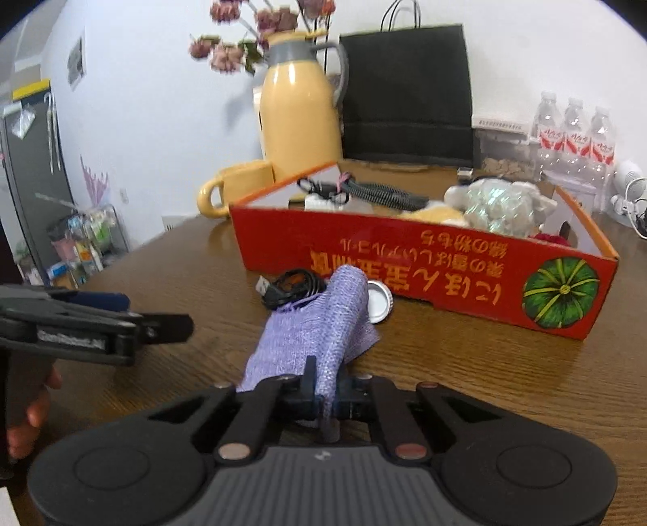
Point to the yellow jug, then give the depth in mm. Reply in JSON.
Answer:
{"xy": [301, 117], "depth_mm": 430}

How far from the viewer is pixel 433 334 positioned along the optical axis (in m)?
0.20

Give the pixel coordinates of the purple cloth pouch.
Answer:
[319,323]

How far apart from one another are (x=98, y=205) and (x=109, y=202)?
235 mm

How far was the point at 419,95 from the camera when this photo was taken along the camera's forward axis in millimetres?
440

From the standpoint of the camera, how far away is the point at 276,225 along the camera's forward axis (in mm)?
249

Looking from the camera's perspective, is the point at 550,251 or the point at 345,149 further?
the point at 345,149

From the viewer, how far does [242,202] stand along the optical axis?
278 mm

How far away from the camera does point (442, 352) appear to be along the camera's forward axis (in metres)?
0.18

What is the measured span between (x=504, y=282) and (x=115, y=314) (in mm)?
236

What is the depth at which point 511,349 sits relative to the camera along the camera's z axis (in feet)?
0.57

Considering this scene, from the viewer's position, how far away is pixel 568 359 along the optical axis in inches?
6.12

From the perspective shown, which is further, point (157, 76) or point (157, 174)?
point (157, 174)

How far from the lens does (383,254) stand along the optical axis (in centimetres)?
21.5

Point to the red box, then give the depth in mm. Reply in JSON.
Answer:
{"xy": [404, 259], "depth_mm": 209}

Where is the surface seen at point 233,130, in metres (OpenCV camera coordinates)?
(-0.281, -0.494, 0.800)

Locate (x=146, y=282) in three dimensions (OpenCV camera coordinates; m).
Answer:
(-0.215, -0.011, 0.318)

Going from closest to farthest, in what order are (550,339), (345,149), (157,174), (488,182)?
(550,339)
(488,182)
(345,149)
(157,174)

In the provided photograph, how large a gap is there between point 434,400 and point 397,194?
234 mm

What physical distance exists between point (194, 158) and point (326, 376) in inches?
42.41
